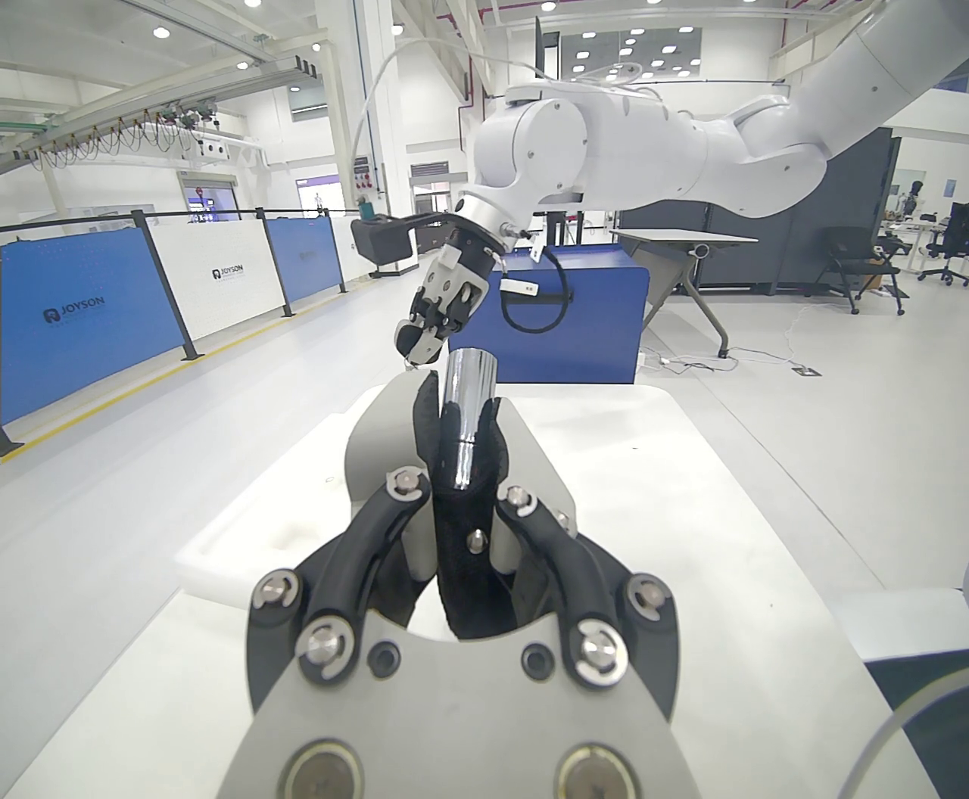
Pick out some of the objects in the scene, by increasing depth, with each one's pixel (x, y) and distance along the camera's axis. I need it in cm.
white foam block: [300, 502]; 40.8 cm
blue box: [596, 340]; 72.1 cm
gray folding table: [665, 273]; 231.0 cm
dark gray partition: [789, 252]; 332.2 cm
white barrier panel: [221, 275]; 338.2 cm
blue barrier panel: [304, 250]; 453.8 cm
white barrier panel: [353, 265]; 574.5 cm

